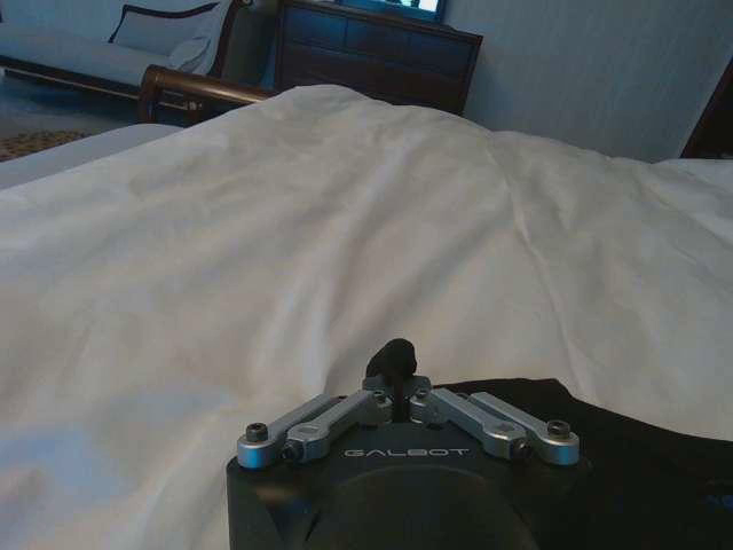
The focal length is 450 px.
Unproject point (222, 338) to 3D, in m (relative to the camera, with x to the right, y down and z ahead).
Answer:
(-0.088, 0.035, 0.273)

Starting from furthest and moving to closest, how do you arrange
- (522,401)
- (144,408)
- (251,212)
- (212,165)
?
1. (212,165)
2. (251,212)
3. (522,401)
4. (144,408)

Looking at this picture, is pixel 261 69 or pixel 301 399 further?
pixel 261 69

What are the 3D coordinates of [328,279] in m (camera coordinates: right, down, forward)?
(-0.031, -0.002, 0.350)

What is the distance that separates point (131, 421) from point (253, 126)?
0.577m

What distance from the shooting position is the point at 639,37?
2.797 m

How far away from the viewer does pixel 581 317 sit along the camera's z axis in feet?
1.214

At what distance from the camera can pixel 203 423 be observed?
0.215m

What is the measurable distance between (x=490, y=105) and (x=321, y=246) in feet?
10.040

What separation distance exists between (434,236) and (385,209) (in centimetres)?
7.3

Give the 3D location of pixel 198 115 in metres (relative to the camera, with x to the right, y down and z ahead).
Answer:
(-0.913, -0.892, 2.420)

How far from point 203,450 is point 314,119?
83.1cm

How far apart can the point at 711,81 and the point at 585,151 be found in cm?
246.1

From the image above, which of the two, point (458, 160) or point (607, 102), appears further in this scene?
point (607, 102)

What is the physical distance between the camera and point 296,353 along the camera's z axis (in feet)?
0.883

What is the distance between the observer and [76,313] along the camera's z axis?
25.9cm

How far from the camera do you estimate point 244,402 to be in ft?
0.758

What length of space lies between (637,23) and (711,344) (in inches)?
126.31

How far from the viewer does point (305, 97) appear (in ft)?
3.436

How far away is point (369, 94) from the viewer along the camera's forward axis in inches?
105.34

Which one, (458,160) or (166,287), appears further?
(458,160)

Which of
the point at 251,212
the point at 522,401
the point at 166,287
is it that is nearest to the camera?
the point at 522,401

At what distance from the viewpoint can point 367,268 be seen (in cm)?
37.9
